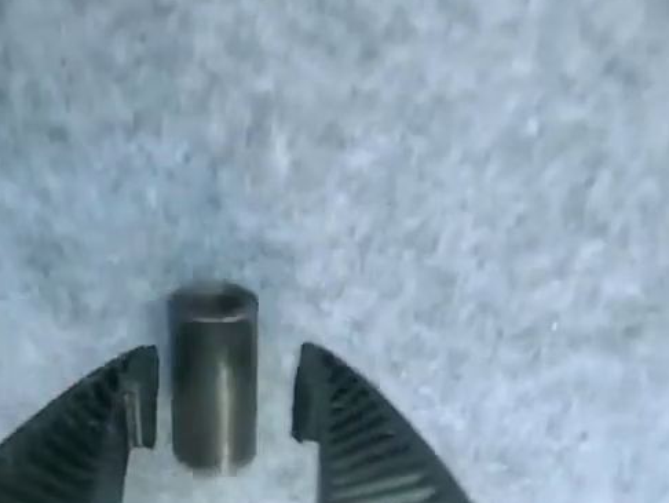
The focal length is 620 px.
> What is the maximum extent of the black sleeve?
Approx. 3.6 centimeters
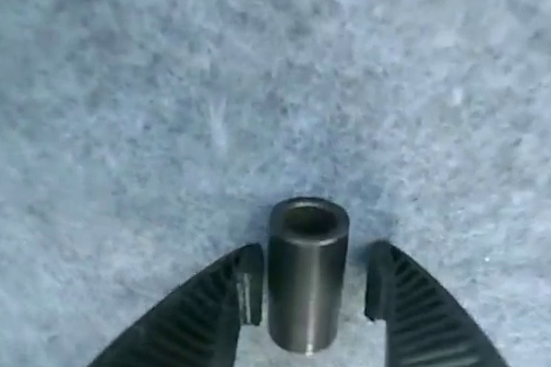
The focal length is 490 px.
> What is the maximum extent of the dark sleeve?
Approx. 3.8 centimeters
